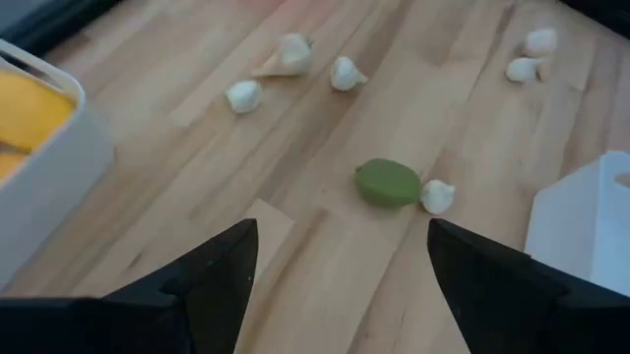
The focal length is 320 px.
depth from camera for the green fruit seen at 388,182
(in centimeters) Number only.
28
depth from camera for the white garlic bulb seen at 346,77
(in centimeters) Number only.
34
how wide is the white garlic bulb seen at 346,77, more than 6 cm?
No
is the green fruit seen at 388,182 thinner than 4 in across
Yes
